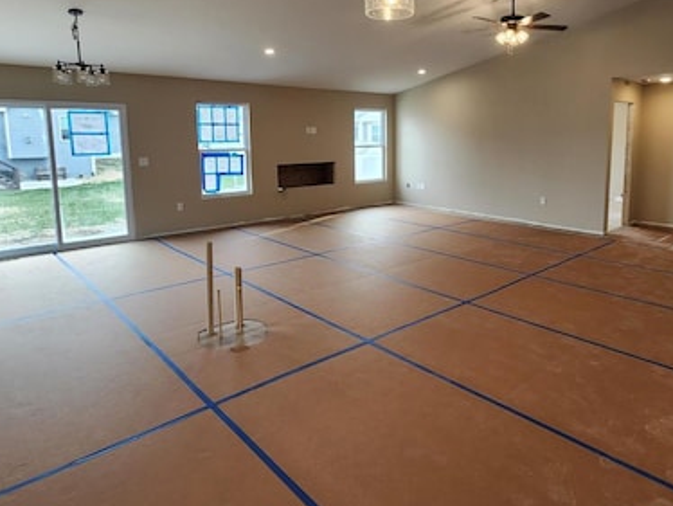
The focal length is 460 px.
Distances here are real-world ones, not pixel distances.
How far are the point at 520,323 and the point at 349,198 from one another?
246 inches

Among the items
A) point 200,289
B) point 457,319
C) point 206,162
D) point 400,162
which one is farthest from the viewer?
point 400,162

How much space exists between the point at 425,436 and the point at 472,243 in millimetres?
4339

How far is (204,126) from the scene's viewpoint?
305 inches

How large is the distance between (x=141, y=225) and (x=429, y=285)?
15.6 feet

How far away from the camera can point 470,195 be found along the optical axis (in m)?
8.47

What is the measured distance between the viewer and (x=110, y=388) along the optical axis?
10.8 feet

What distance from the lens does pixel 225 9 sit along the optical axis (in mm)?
4813

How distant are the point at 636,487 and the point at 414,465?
102 cm

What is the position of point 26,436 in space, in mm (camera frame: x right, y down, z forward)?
(-1612, 936, 2910)

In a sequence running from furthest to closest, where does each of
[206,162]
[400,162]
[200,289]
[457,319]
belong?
[400,162] > [206,162] > [200,289] > [457,319]

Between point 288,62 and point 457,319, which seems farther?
point 288,62

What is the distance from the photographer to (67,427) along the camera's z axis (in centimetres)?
295

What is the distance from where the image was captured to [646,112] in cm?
686

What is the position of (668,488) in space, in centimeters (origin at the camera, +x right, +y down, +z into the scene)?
(153, 106, 206)

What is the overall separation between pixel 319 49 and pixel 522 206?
4.26 m

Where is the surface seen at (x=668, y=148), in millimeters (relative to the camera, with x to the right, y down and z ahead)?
(5510, -1719, 6727)

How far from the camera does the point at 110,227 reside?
7.52 meters

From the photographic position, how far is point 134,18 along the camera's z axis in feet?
16.1

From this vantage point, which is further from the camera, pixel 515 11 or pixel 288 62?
pixel 288 62

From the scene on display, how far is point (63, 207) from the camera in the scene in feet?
22.9

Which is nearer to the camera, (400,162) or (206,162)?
(206,162)

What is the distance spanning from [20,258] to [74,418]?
4535 mm
